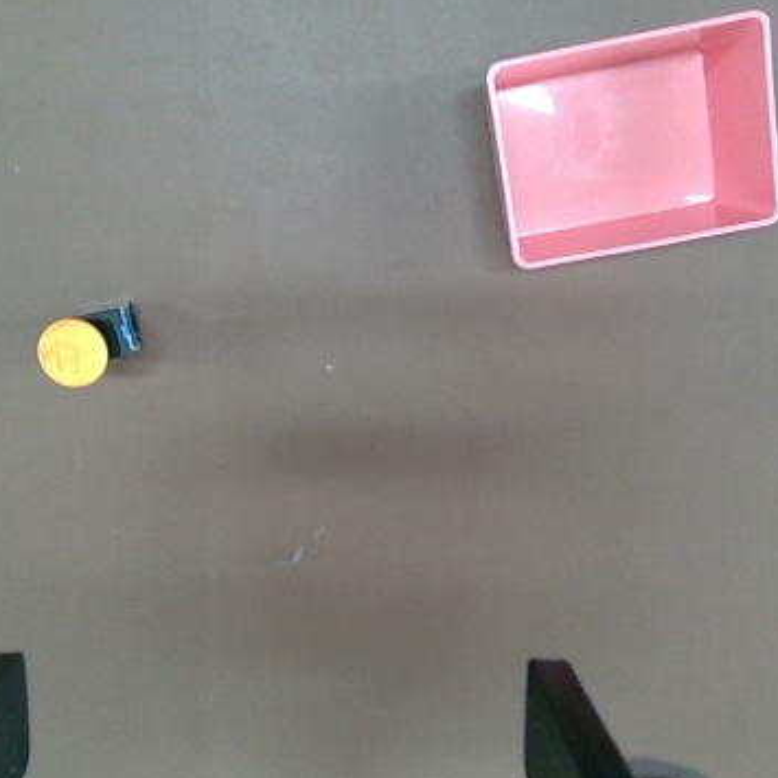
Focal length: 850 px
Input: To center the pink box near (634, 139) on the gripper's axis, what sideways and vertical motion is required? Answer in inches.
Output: right: 7.5 inches; up: 6.2 inches
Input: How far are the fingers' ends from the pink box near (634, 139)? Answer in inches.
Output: 17.2 inches
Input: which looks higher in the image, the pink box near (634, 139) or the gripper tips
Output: the pink box near (634, 139)
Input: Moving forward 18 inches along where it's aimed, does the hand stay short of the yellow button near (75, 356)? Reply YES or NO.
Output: NO
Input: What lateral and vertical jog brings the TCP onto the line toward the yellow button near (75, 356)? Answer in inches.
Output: left: 5.3 inches; up: 1.3 inches
